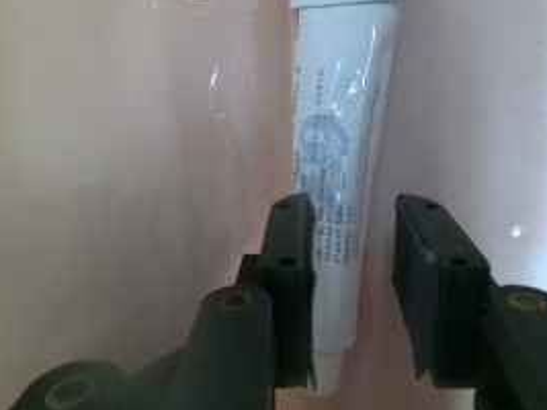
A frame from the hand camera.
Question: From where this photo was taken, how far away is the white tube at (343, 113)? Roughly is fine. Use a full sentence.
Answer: Seen from the camera, the white tube at (343, 113) lies at a depth of 12 cm.

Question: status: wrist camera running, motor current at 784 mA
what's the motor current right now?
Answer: the motor current is 784 mA.

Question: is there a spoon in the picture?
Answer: no, there's no spoon in view.

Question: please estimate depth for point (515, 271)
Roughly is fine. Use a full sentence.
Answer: The distance between the lens and point (515, 271) is 13 cm.

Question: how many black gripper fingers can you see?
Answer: there are two black gripper fingers.

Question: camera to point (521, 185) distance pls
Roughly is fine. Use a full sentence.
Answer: In this image, the depth of point (521, 185) is roughly 12 cm.

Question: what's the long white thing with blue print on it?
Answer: it's a white squeeze tube with a cap on the end.

